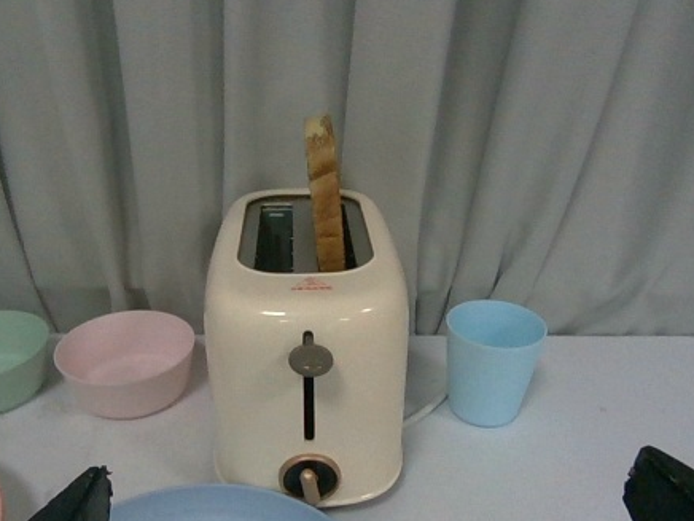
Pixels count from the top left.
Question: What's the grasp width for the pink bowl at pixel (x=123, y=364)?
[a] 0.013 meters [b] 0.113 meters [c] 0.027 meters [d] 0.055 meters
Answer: b

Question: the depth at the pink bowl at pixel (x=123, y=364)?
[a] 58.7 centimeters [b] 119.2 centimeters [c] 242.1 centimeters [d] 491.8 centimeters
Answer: a

